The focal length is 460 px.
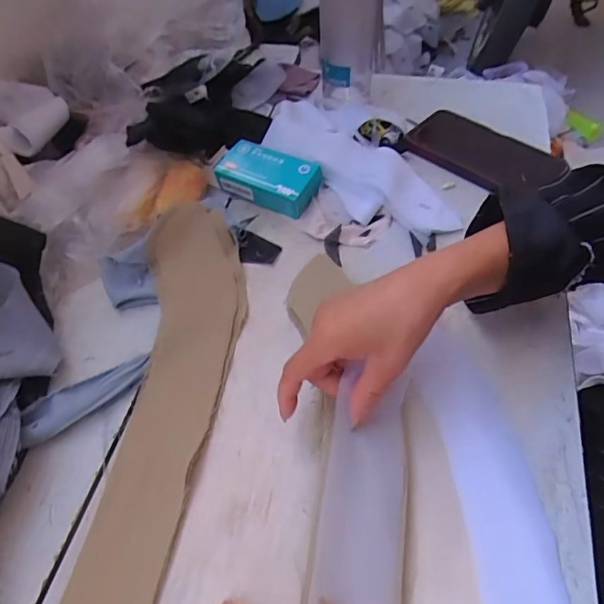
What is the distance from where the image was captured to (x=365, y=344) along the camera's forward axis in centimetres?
29.7

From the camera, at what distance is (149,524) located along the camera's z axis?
0.317m

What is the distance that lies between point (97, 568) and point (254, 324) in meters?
0.211

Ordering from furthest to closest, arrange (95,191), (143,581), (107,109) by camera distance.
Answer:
(107,109)
(95,191)
(143,581)

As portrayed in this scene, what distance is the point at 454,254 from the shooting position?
0.314 meters

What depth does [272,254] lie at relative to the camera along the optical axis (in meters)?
0.459

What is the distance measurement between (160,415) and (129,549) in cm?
9.2

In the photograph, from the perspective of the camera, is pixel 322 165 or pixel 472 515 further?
pixel 322 165

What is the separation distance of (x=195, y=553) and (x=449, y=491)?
0.176m

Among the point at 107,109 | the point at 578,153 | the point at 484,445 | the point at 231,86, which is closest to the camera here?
the point at 484,445

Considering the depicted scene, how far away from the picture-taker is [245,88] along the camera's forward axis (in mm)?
615

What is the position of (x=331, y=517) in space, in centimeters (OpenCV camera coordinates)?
(1.9, 13.8, 29.7)

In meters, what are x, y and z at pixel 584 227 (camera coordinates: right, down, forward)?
(0.201, -0.053, 0.330)

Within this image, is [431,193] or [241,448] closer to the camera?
[241,448]

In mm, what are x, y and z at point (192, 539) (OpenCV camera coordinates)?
(-74, 161, 312)

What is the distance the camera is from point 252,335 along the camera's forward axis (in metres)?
0.407

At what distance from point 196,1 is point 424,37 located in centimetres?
108.8

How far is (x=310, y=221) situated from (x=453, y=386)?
0.718 ft

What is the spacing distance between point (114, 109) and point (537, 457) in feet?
1.771

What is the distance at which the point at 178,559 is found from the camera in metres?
0.306

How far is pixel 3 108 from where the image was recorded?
22.37 inches

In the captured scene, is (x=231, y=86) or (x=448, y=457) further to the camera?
(x=231, y=86)

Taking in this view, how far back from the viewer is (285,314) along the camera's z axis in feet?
1.375
